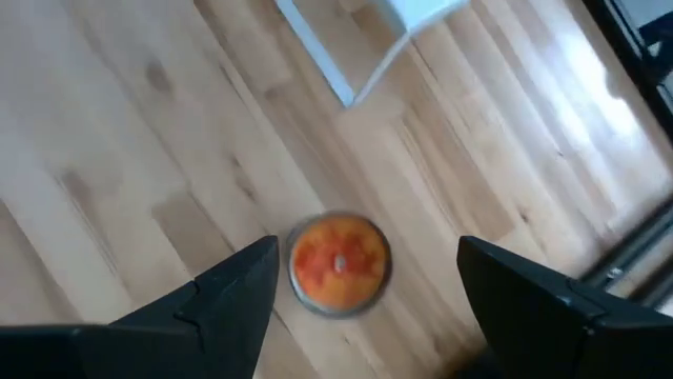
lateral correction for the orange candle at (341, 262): Left
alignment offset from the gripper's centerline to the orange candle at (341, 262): Left 13 mm / down 86 mm
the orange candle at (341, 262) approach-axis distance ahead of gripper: 125 mm
